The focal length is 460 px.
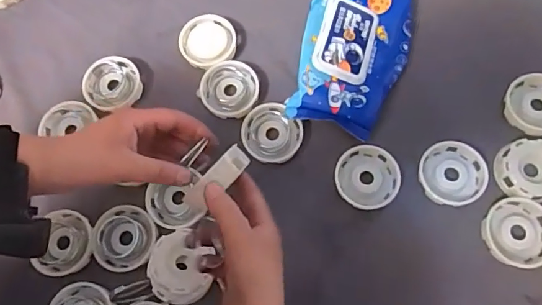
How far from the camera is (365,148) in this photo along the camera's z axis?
460 millimetres

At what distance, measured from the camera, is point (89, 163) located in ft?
1.11

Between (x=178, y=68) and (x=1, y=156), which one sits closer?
(x=1, y=156)

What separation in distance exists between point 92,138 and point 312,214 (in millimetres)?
228

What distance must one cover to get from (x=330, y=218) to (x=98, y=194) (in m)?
0.24

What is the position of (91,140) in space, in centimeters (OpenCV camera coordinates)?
(-13.3, -0.9, 33.9)

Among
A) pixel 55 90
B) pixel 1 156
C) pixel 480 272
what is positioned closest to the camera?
pixel 1 156

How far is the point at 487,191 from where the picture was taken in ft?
1.46

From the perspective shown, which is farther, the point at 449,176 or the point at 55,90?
the point at 55,90

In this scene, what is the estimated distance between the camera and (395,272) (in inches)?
17.70

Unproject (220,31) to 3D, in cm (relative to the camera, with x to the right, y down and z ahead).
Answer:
(-5.7, -13.6, 50.6)

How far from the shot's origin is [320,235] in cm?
46.2

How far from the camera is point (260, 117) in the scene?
47.6 centimetres

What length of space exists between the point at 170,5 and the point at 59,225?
276 mm

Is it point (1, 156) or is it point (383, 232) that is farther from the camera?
point (383, 232)

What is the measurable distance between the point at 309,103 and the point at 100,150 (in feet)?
0.68

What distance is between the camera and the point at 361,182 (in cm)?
45.7

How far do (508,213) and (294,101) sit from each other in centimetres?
23.0

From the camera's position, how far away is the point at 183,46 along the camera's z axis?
19.63 inches

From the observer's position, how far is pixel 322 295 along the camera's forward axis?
1.472 feet

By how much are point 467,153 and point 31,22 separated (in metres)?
0.51

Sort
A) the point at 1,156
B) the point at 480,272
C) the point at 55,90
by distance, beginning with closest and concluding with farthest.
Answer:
the point at 1,156 < the point at 480,272 < the point at 55,90

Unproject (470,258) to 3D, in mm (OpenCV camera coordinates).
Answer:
(189, 100, 440)
